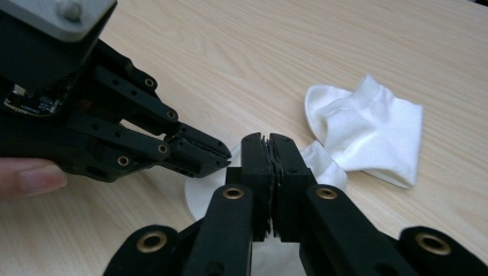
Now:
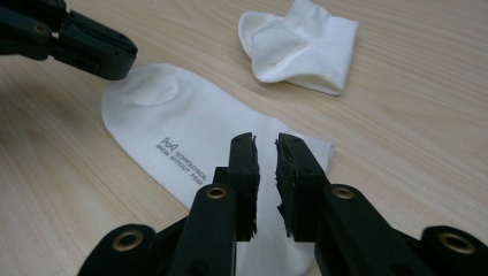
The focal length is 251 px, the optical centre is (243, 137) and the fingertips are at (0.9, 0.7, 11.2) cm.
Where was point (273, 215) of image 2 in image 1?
out of view
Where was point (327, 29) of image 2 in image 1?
[393, 112]
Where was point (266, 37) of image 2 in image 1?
[340, 124]
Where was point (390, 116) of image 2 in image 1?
[464, 219]
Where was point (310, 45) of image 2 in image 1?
[377, 130]
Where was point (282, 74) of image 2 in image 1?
[352, 162]
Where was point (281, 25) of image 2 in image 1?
[350, 108]
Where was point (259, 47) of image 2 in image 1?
[333, 134]
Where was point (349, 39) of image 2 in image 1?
[416, 127]
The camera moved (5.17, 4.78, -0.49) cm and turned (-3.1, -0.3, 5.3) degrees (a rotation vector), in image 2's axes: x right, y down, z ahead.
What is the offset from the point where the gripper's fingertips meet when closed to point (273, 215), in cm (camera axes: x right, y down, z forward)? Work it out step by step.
Match in image 1: out of view, so can't triangulate
Estimated depth ~ 13.5 cm
Right of the camera = (x - centre x) * depth / focal length = (273 - 243) * 13.5 / 251 = 1.6 cm
Down from the camera = (y - centre y) * depth / focal length = (215 - 137) * 13.5 / 251 = 4.2 cm
From the fingertips = (right, down, depth) - fingertips = (1.6, 4.2, 13.5) - (0.9, 0.7, 11.2) = (0.7, 3.5, 2.3) cm
Between the fingers? no
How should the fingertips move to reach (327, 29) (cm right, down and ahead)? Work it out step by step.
Match in image 1: (393, 112)
Lens distortion: small
Corrected for the turn = (393, 112) rotated by (3.1, 0.3, -5.3) degrees = (392, 84)
Parallax in x = 392 - 327 = 65 px
Pixels from centre = 392 - 243 = 149 px
Depth = (focal length * move right - pixels from centre * move ahead) / parallax = (251 * 5.17 - 149 * (-0.49)) / 65 = (1297.67 - (-73.01)) / 65 = 1370.68 / 65 = 21.1 cm
Right of the camera = (x - centre x) * depth / focal length = (327 - 243) * 21.1 / 251 = 7.1 cm
Down from the camera = (y - centre y) * depth / focal length = (29 - 137) * 21.1 / 251 = -9.1 cm
From the fingertips = (right, down, depth) - fingertips = (7.1, -9.1, 21.1) - (0.9, 0.7, 11.2) = (6.2, -9.8, 9.9) cm
Between the fingers? no
